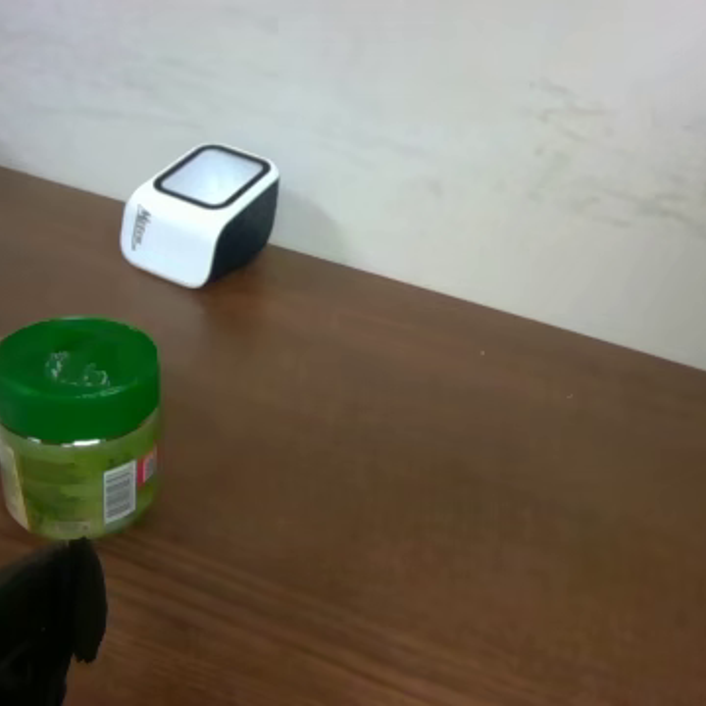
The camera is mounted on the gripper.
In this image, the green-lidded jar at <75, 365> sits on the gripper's left.
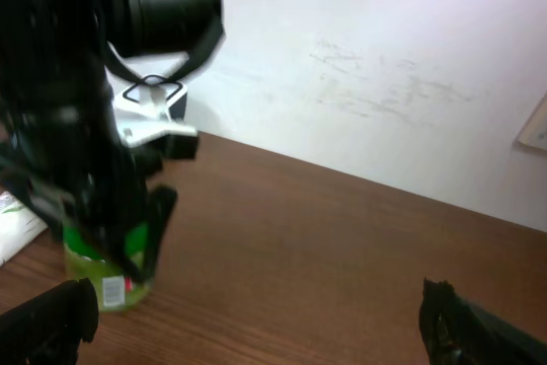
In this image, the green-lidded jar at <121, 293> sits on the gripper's left.
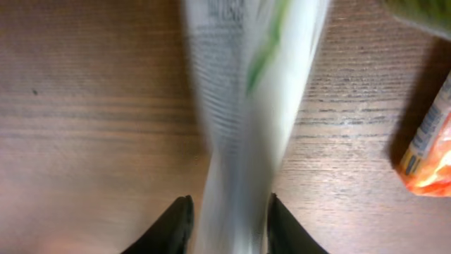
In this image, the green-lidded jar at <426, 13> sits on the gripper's right.
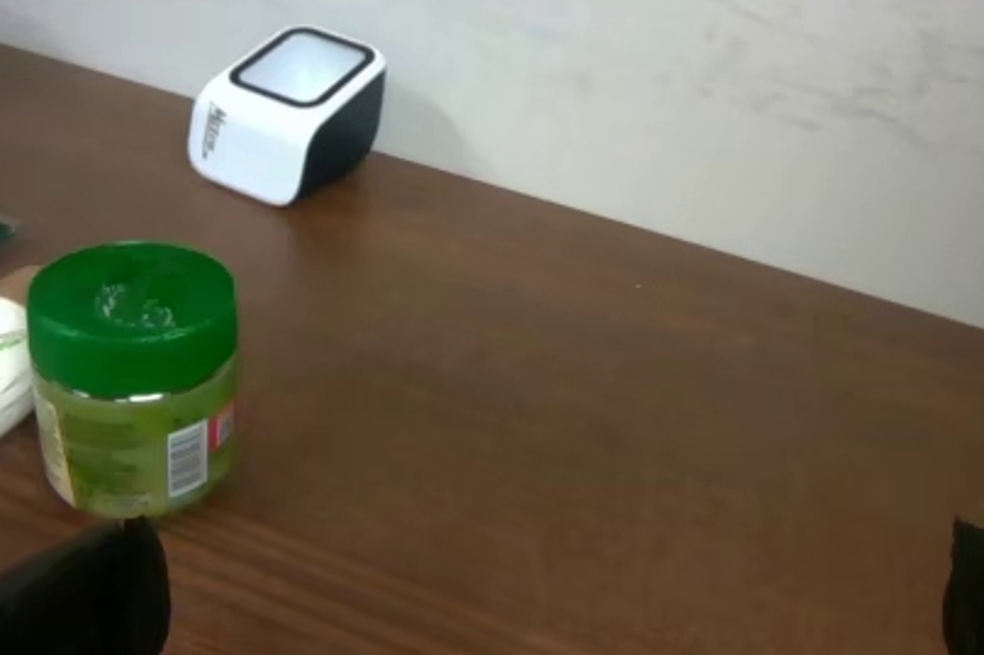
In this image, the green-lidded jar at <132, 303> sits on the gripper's left.
